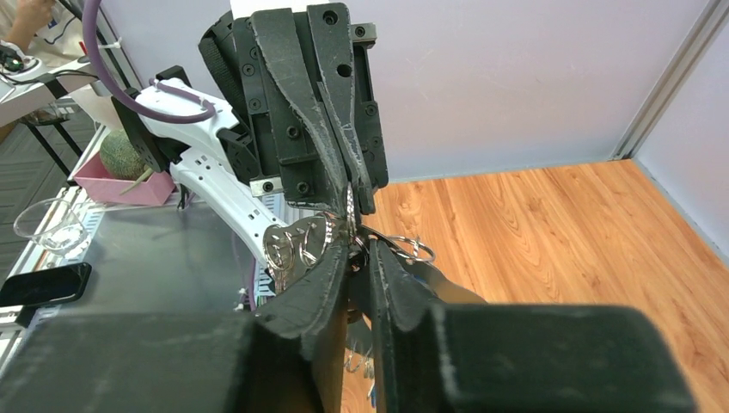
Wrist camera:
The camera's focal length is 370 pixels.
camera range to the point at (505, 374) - 31 millimeters
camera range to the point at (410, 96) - 721 millimeters
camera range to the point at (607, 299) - 616 millimeters
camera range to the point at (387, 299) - 87 millimeters
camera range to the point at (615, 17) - 644 millimeters
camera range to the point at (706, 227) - 705 millimeters
